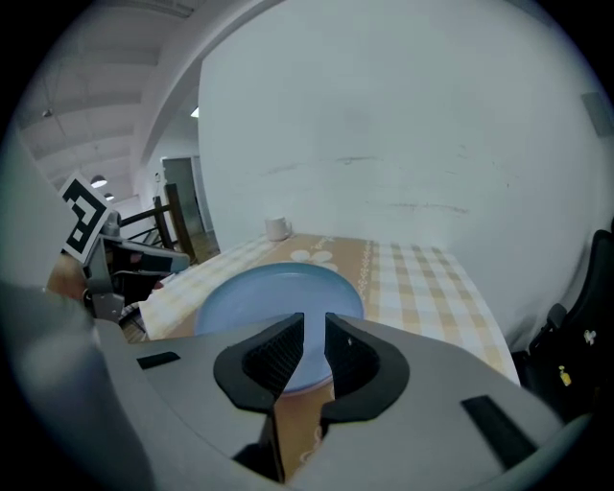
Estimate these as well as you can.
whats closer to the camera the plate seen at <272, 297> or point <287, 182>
The plate seen at <272, 297>
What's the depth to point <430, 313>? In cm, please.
Approx. 20.3 cm
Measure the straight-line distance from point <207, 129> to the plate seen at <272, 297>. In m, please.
Approx. 1.111 m
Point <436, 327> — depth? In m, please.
Approx. 0.174 m
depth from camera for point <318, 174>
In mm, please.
Approx. 517 mm
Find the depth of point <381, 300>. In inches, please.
Approx. 10.0 in
